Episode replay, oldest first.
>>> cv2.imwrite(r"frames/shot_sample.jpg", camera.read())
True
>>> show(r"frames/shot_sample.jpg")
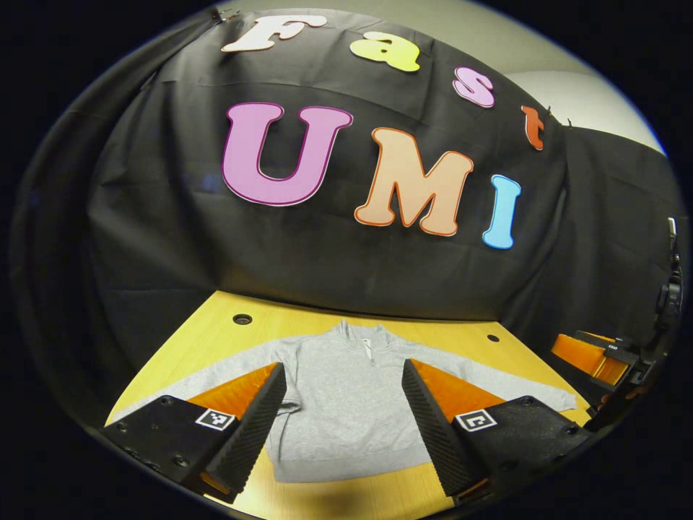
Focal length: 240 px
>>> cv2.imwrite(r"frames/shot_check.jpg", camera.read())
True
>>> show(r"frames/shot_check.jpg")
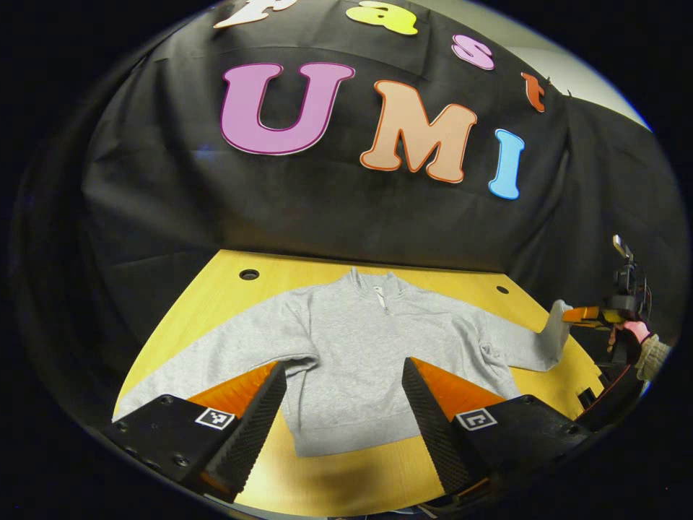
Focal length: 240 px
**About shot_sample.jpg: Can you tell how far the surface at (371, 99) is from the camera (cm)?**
46.4

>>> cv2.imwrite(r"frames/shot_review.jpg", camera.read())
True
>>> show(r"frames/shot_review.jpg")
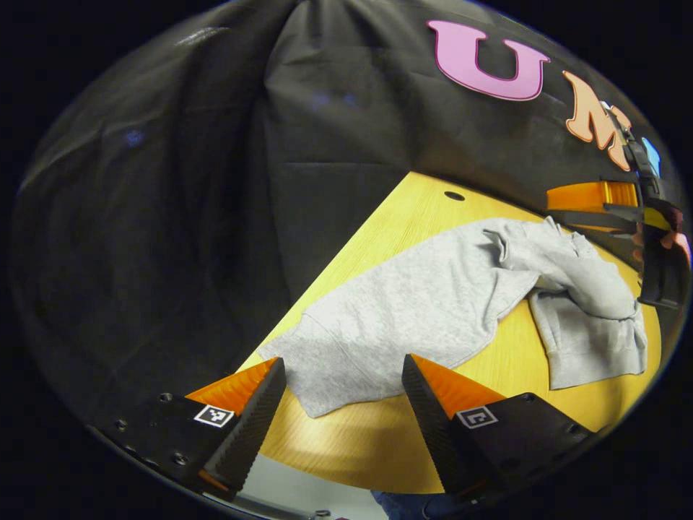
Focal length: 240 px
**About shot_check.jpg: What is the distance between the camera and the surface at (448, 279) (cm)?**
69.6

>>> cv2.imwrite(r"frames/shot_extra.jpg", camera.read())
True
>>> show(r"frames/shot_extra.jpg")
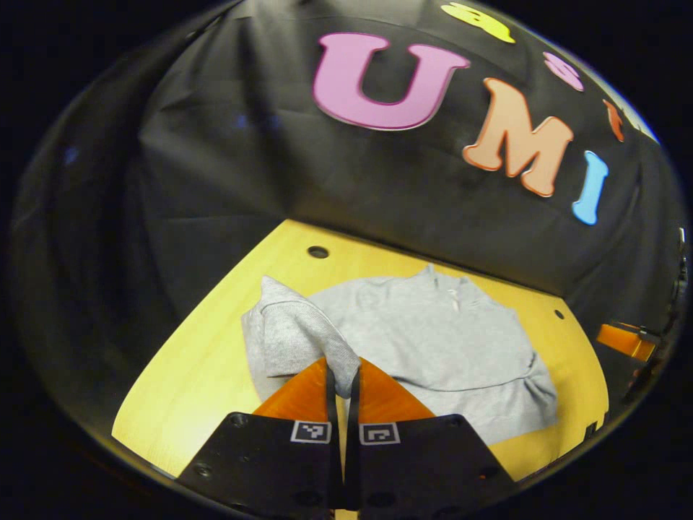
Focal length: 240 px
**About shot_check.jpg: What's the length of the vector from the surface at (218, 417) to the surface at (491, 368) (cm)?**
48.8

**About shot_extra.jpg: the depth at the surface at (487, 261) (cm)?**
58.5

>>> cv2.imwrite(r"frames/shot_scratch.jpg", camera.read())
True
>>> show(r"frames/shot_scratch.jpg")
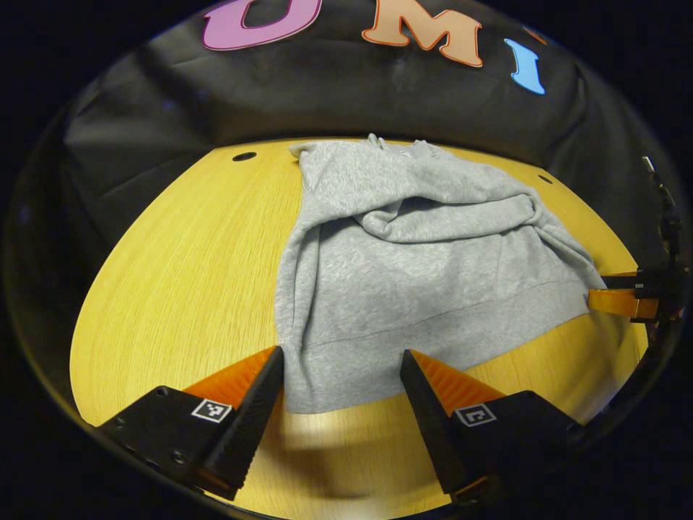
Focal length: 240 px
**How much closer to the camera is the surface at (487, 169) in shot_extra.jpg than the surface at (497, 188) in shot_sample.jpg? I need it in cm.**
14.1

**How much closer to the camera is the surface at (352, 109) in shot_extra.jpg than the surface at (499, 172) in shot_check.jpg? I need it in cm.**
15.9

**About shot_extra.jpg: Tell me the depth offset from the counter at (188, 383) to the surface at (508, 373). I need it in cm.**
9.8

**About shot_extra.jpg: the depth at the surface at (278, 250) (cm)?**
51.5

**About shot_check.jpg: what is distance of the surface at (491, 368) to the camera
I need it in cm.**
35.3

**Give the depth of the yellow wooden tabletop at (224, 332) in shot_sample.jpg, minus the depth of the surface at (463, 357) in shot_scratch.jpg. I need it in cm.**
34.9

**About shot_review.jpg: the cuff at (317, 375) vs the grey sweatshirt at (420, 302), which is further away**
grey sweatshirt

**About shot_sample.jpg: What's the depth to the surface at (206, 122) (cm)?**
42.9

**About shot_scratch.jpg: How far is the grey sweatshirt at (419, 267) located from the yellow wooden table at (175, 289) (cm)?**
22.5

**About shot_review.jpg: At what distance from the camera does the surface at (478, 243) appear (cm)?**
31.2

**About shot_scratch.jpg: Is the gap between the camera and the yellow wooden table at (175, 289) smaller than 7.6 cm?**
no

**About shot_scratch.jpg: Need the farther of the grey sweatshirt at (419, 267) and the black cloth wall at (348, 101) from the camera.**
black cloth wall

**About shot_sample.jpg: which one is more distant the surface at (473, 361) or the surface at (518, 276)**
surface at (518, 276)

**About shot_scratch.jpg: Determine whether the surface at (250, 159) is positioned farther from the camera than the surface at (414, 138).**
no

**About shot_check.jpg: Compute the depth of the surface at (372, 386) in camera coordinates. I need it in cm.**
32.2

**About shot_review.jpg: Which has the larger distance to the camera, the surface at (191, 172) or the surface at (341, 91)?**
surface at (341, 91)

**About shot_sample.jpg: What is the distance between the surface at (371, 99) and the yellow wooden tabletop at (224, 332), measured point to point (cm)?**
77.3

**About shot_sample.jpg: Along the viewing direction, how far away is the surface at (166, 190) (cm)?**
46.7

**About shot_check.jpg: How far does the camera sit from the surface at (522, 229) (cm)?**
67.7

